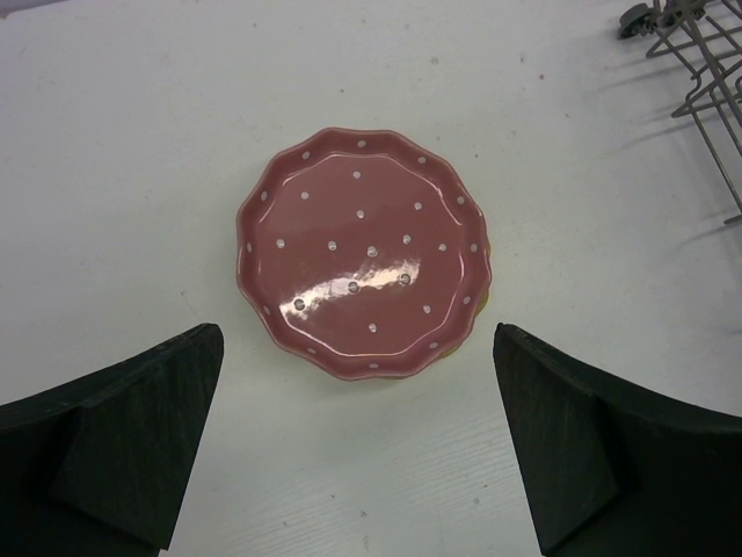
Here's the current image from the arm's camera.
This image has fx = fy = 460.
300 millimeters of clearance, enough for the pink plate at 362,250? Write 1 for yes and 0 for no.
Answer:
1
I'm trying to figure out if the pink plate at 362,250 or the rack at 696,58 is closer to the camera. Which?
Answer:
pink plate
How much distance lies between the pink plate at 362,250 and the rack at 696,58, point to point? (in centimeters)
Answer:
41.5
